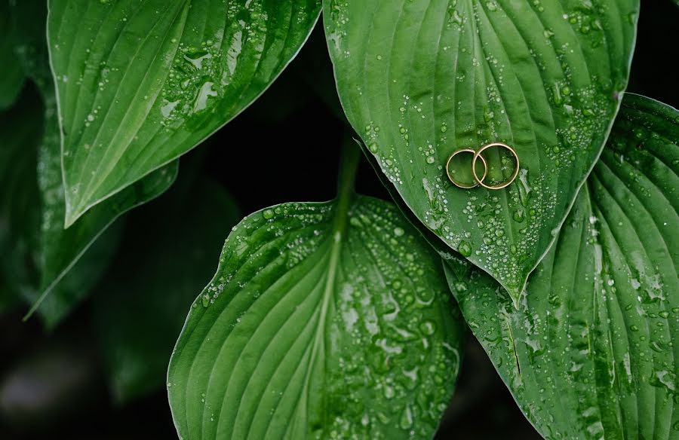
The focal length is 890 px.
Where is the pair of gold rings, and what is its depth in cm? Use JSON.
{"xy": [485, 167], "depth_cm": 43.8}
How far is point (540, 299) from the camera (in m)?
0.46
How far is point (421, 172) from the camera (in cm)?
44.2
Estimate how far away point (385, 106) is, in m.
0.45
